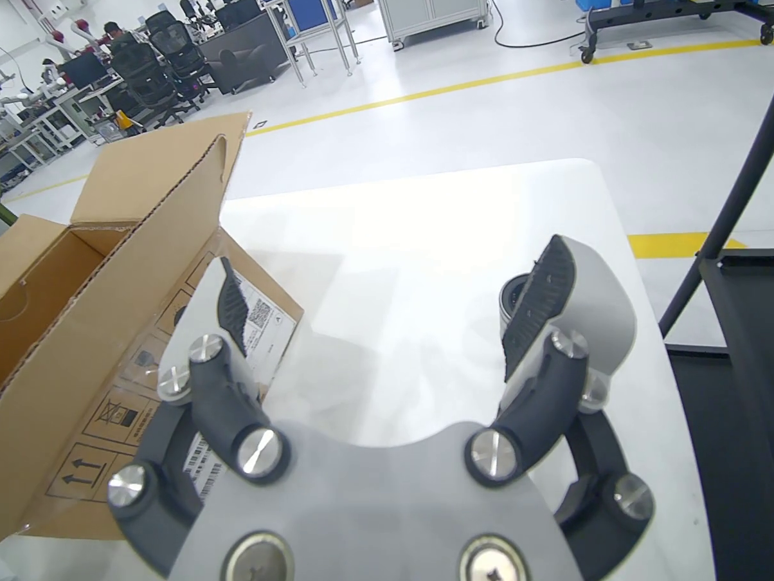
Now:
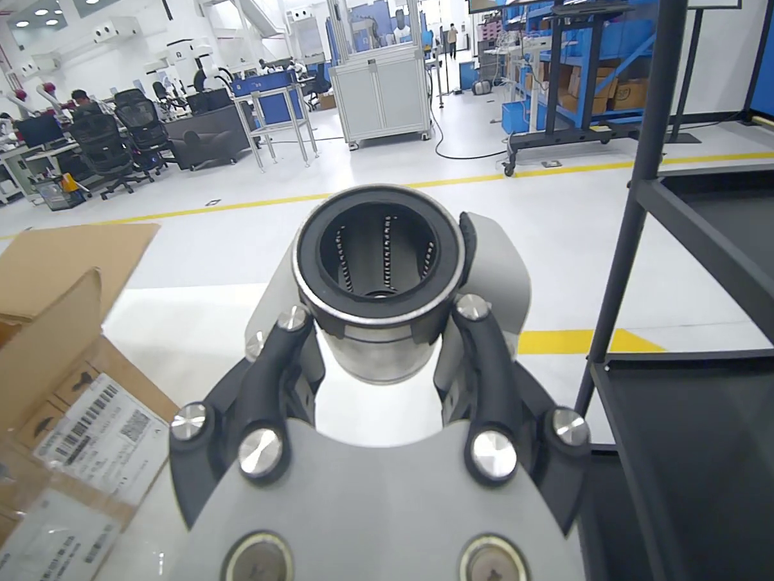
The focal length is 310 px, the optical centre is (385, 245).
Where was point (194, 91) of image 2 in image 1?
[222, 3]
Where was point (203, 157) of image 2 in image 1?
[242, 78]
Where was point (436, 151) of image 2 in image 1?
[496, 40]
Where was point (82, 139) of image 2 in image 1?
[125, 74]
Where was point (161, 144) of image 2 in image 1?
[199, 69]
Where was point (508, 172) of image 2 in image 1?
[586, 58]
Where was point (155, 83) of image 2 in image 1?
[183, 1]
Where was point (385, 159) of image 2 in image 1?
[434, 57]
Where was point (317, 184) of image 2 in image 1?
[363, 94]
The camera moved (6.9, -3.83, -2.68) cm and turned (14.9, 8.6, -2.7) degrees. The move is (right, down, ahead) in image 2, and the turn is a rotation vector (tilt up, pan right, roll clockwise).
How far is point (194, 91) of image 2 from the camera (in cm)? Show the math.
In image 1: (222, 3)
Lens distortion: too large to triangulate
Depth by eye ≈ 356.2 cm
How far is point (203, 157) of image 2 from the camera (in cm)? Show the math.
In image 1: (242, 78)
Lens distortion: small
Corrected for the turn = (242, 78) rotated by (-14.9, -8.6, 2.7) degrees = (206, 155)
Parallax in x = 206 - 203 = 3 px, too small to triangulate
Depth by eye ≈ 356.6 cm
